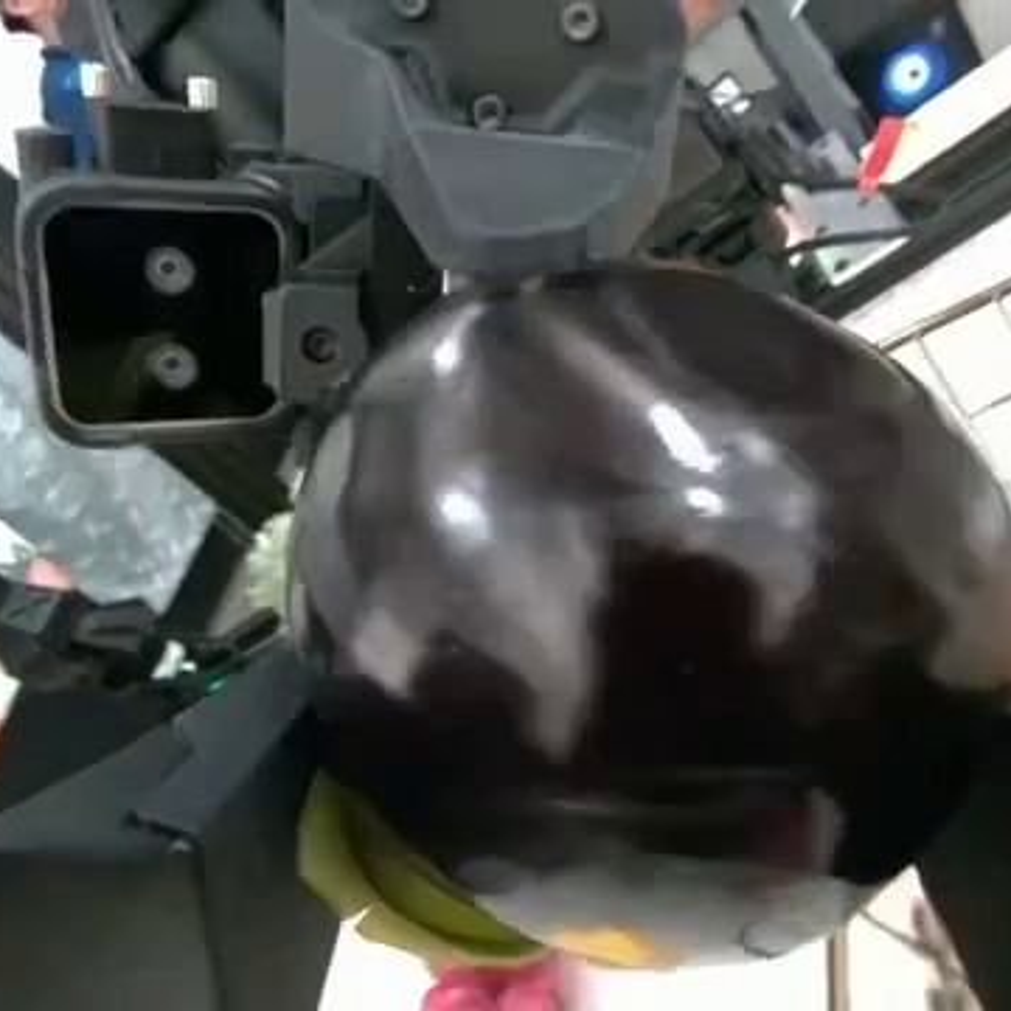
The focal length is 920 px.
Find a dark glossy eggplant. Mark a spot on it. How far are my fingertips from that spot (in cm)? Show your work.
Where the fingertips would meet: pixel (645, 654), depth ≈ 10.9 cm
Dark glossy eggplant: pixel (655, 543), depth ≈ 6.2 cm
Forward = object depth − fingertip depth = 6.2 − 10.9 = -4.7 cm
Right of the fingertips ≈ -0.4 cm
Down from the fingertips ≈ -1.5 cm
Distance = √(forward² + right² + down²) = √((-4.7)² + (-0.4)² + (-1.5)²) = 4.9 cm
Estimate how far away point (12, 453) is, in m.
2.999
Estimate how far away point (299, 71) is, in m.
0.134
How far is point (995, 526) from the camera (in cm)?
7.3
